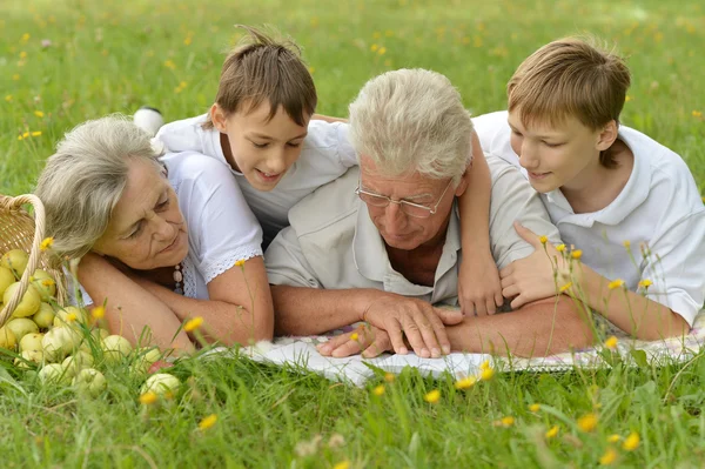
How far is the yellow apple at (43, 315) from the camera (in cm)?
363.3
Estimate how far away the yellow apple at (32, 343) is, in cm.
341.2
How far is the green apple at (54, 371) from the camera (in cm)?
310.0
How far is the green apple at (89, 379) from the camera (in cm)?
297.5
